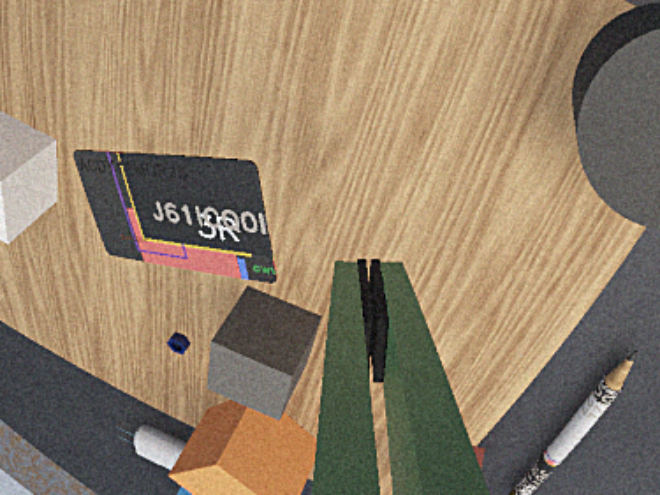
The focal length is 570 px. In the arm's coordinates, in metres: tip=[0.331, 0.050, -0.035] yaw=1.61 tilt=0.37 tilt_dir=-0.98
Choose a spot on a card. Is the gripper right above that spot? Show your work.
Card: at (180, 212)
Spot straight below the gripper: (409, 184)
Error right in the picture ≈ -0.086 m
Error up in the picture ≈ -0.030 m
Picture right, in the arm's axes = (cos(yaw), sin(yaw)) = (cos(1.61), sin(1.61)) = (-0.039, 0.999)
Picture up, in the arm's axes = (-sin(yaw), cos(yaw)) = (-0.999, -0.039)
Move = error right × picture right + error up × picture up = -0.086 × (-0.039, 0.999) + (-0.030) × (-0.999, -0.039) = (0.033, -0.085) m
Goal = tip + move = (0.331, 0.050) + (0.033, -0.085) = (0.364, -0.035) m
Distance to move = √(0.033² + (-0.085)²) = 0.091 m
Lined up (within 0.02 m)? 0.091 ≥ 0.02, so no
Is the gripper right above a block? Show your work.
Block: at (261, 351)
Spot straight below the gripper: (409, 184)
Error right in the picture ≈ -0.043 m
Error up in the picture ≈ -0.064 m
Picture right, in the arm's axes = (cos(yaw), sin(yaw)) = (cos(1.61), sin(1.61)) = (-0.039, 0.999)
Picture up, in the arm's axes = (-sin(yaw), cos(yaw)) = (-0.999, -0.039)
Move = error right × picture right + error up × picture up = -0.043 × (-0.039, 0.999) + (-0.064) × (-0.999, -0.039) = (0.066, -0.040) m
Goal = tip + move = (0.331, 0.050) + (0.066, -0.040) = (0.397, 0.010) m
Distance to move = √(0.066² + (-0.040)²) = 0.077 m
Lined up (within 0.02 m)? 0.077 ≥ 0.02, so no
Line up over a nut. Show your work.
Nut: at (178, 342)
Spot straight below the gripper: (409, 184)
Error right in the picture ≈ -0.098 m
Error up in the picture ≈ -0.105 m
Picture right, in the arm's axes = (cos(yaw), sin(yaw)) = (cos(1.61), sin(1.61)) = (-0.039, 0.999)
Picture up, in the arm's axes = (-sin(yaw), cos(yaw)) = (-0.999, -0.039)
Move = error right × picture right + error up × picture up = -0.098 × (-0.039, 0.999) + (-0.105) × (-0.999, -0.039) = (0.109, -0.094) m
Goal = tip + move = (0.331, 0.050) + (0.109, -0.094) = (0.440, -0.044) m
Distance to move = √(0.109² + (-0.094)²) = 0.144 m
Already lined up (within 0.02 m)? 0.144 ≥ 0.02, so no
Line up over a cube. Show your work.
Cube: at (247, 464)
Spot straight below the gripper: (409, 184)
Error right in the picture ≈ -0.051 m
Error up in the picture ≈ -0.138 m
Picture right, in the arm's axes = (cos(yaw), sin(yaw)) = (cos(1.61), sin(1.61)) = (-0.039, 0.999)
Picture up, in the arm's axes = (-sin(yaw), cos(yaw)) = (-0.999, -0.039)
Move = error right × picture right + error up × picture up = -0.051 × (-0.039, 0.999) + (-0.138) × (-0.999, -0.039) = (0.140, -0.046) m
Goal = tip + move = (0.331, 0.050) + (0.140, -0.046) = (0.471, 0.004) m
Distance to move = √(0.140² + (-0.046)²) = 0.147 m
Already lined up (within 0.02 m)? 0.147 ≥ 0.02, so no
